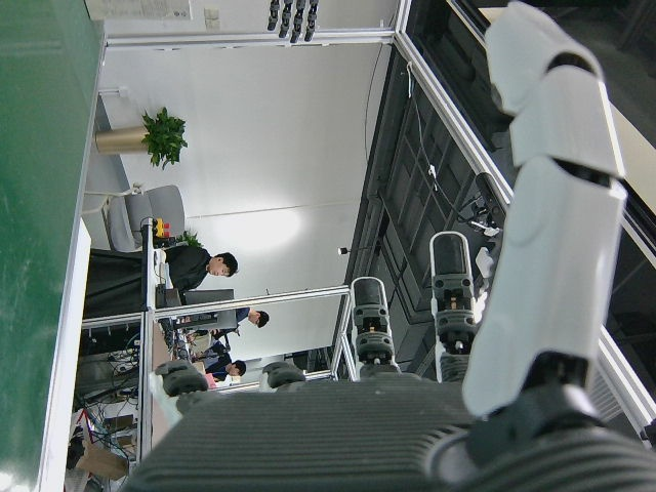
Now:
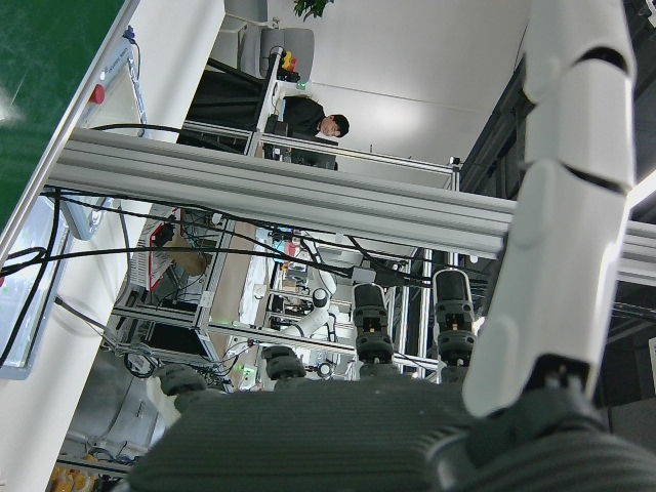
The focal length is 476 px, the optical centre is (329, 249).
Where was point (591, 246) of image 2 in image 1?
moved
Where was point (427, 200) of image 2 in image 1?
out of view
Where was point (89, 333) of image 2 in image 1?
out of view
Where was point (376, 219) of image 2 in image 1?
out of view
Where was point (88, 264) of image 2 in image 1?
out of view
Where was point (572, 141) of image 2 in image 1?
moved
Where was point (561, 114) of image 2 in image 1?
moved
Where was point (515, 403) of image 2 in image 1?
on the gripper
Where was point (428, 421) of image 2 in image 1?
on the gripper
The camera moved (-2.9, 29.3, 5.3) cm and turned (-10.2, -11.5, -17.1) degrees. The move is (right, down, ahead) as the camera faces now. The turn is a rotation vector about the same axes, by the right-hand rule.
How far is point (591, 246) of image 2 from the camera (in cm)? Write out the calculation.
In image 1: it moved, so can't triangulate
Estimated depth ≈ 8.9 cm
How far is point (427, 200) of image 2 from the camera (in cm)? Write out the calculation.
In image 1: out of view, so can't triangulate
Estimated depth ≈ 49.9 cm
